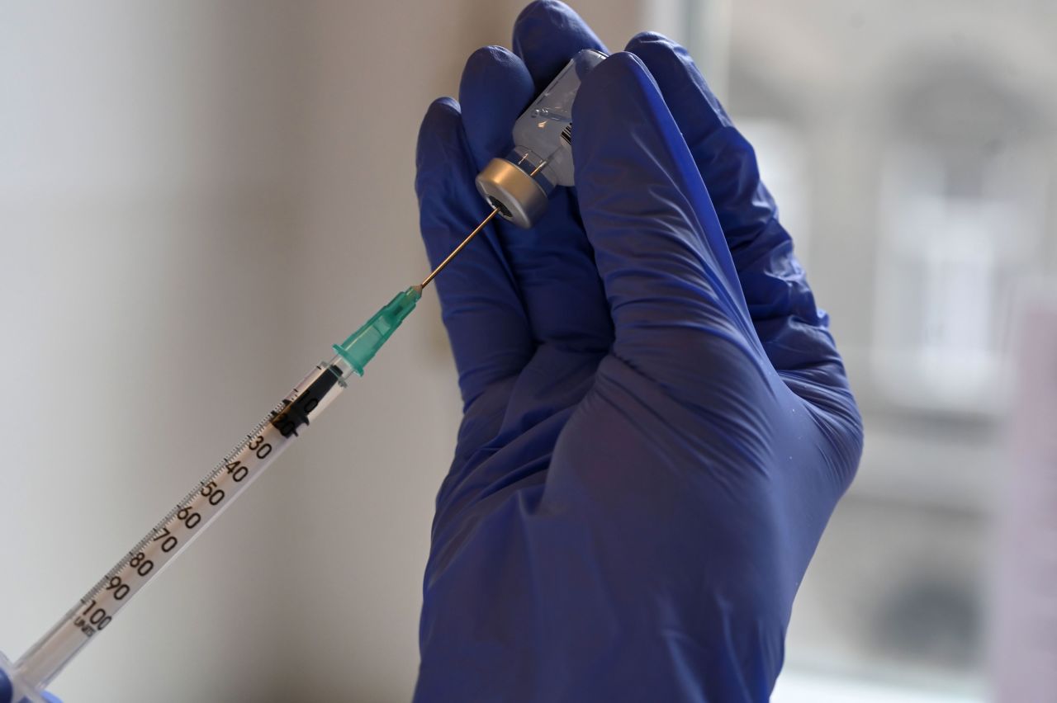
The physical length of the syringe barrel at column 183, row 525 comes to roughly 2.9 inches.
The distance between the lens and the vaccine vial at column 538, row 148 is 8.2 inches.
The camera sees the needle at column 469, row 237 at a depth of 8.2 inches.
The real width of the syringe barrel at column 183, row 525 is roughly 0.2 inches.
In camera coordinates, the syringe barrel at column 183, row 525 has a depth of 7.8 inches.
The span of the needle at column 469, row 237 along its longest direction is 1.2 inches.
